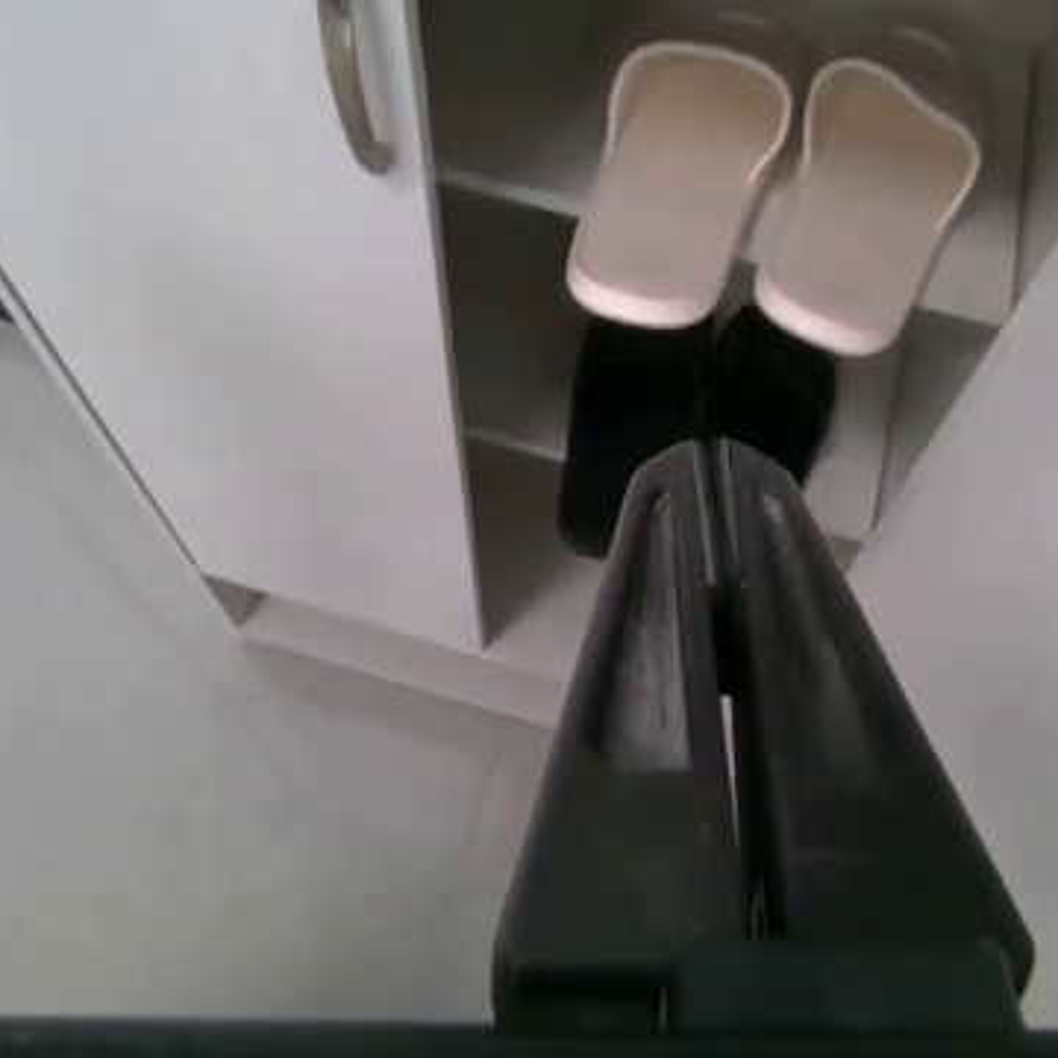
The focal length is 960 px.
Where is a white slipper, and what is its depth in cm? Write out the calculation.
Location: (700, 101)
Endpoints: (605, 149), (762, 189)
Apparent size = sqrt((762 - 605)^2 + (189 - 149)^2) = 162 px
Physical size: about 8.5 cm
Depth = focal length * physical size / apparent size = 960 * 8.5 / 162 = 50.4 cm
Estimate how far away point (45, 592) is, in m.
1.05
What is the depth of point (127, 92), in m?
0.44
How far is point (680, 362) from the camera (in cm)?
69.3
